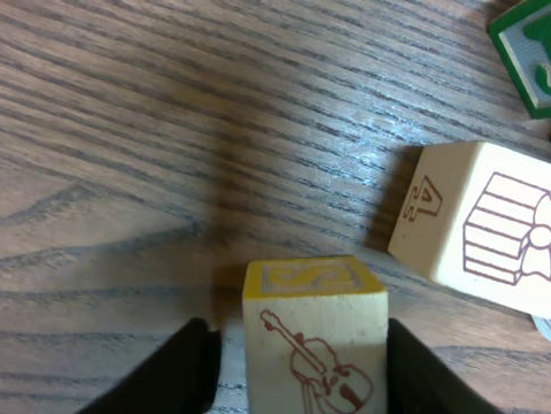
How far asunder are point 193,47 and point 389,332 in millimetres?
84

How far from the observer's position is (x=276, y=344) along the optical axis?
0.249 ft

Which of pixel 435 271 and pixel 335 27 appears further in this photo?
pixel 335 27

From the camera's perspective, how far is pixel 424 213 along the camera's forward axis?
3.41 inches

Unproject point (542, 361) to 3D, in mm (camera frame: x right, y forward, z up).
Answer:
(81, 110, -47)

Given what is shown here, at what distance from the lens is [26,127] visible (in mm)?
100

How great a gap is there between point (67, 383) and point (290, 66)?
0.11m

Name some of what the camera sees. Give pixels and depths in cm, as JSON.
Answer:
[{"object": "violin block", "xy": [315, 316], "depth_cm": 7.5}]

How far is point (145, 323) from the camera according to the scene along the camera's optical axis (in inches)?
4.18

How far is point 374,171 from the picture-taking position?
4.03 inches

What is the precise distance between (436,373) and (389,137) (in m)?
0.06

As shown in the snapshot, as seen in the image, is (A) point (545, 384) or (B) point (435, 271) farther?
(A) point (545, 384)

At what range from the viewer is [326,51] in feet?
0.32

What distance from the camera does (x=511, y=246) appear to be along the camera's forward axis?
0.244 ft

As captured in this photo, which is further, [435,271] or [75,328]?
[75,328]

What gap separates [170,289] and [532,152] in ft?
0.36

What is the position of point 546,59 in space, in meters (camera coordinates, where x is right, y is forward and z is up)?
(0.064, 0.085, 0.035)

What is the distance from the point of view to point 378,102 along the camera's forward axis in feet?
0.33
